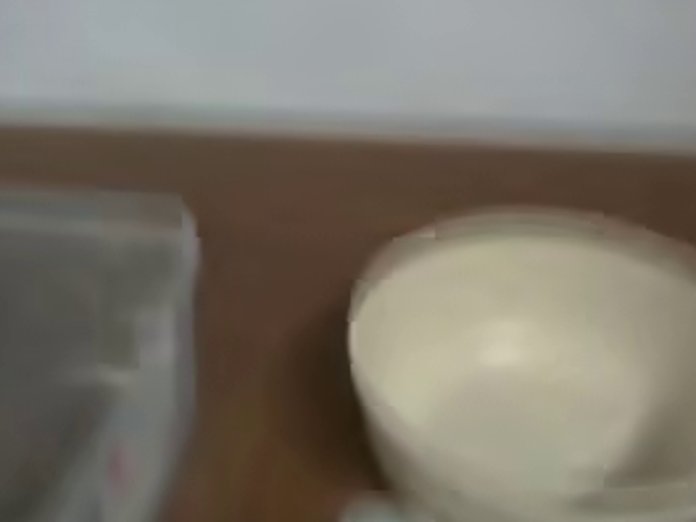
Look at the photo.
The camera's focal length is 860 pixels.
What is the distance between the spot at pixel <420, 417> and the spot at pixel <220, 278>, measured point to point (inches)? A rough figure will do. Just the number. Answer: 6
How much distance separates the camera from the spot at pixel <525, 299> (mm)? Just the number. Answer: 435
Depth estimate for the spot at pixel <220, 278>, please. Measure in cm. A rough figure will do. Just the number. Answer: 50
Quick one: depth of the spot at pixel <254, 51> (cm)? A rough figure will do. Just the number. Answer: 65
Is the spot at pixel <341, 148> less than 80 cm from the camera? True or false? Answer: true
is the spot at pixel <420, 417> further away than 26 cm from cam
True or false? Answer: true
